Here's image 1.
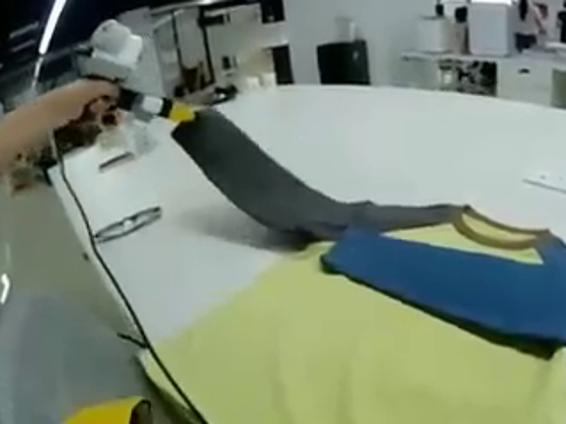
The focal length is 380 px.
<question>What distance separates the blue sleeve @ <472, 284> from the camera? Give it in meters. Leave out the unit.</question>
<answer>0.342</answer>
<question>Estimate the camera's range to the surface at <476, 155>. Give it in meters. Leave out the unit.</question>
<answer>0.651</answer>
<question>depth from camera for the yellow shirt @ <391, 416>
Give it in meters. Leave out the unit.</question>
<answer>0.245</answer>
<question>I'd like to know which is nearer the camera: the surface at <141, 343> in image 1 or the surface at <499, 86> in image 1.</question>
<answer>surface at <141, 343> in image 1</answer>
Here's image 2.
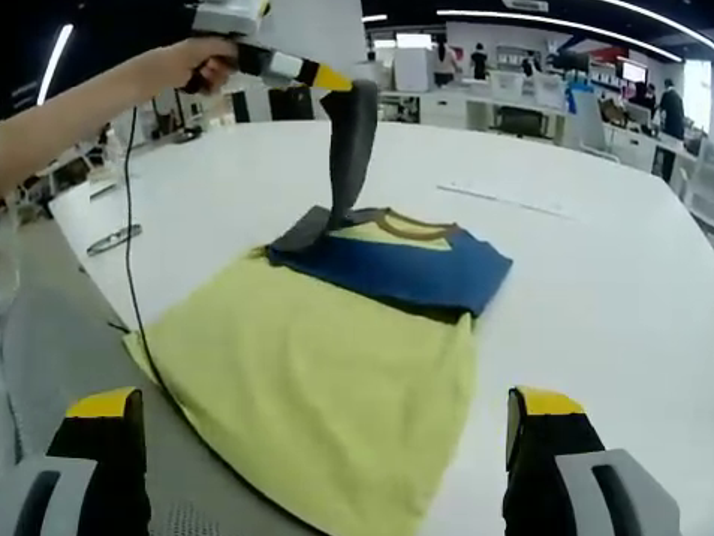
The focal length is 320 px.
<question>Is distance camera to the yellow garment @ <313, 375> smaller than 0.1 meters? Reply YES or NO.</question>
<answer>NO</answer>
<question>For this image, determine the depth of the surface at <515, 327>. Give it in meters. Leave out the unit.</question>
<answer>0.311</answer>
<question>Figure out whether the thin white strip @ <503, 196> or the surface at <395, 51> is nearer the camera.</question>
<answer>thin white strip @ <503, 196></answer>
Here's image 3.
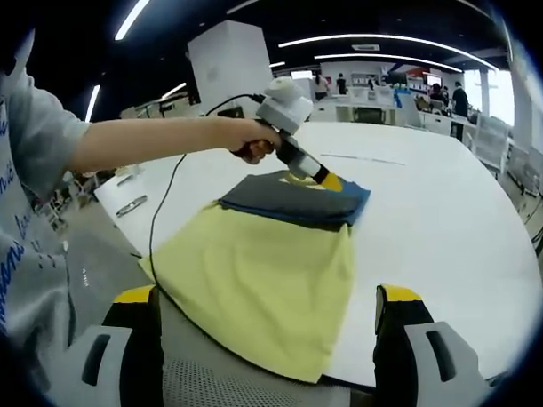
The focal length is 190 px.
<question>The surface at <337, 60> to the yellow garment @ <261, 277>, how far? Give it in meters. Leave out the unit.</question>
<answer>7.280</answer>
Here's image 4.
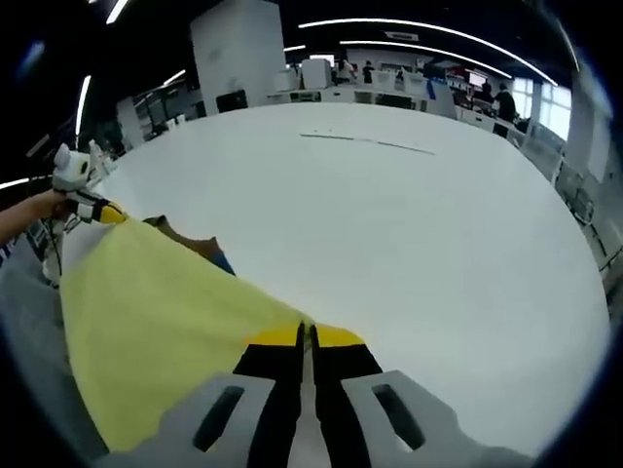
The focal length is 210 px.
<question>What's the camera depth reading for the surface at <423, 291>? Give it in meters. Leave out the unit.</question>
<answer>0.131</answer>
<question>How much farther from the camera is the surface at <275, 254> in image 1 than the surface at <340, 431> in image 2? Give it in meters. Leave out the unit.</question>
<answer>0.253</answer>
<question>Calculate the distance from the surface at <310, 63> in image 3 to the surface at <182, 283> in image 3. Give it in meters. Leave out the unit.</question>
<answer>7.101</answer>
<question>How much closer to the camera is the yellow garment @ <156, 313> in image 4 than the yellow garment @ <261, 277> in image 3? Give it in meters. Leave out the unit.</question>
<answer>0.128</answer>
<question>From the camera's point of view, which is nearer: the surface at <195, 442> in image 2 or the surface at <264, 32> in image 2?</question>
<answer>surface at <195, 442> in image 2</answer>
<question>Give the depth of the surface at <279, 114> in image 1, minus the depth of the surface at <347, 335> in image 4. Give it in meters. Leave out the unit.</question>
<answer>1.133</answer>
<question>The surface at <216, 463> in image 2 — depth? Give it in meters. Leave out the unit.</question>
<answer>0.207</answer>
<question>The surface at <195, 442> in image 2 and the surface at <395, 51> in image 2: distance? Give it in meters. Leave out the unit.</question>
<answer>2.724</answer>
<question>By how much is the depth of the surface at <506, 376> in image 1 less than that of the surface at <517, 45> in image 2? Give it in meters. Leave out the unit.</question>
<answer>4.475</answer>
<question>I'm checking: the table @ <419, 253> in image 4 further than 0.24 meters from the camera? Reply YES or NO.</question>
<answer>NO</answer>
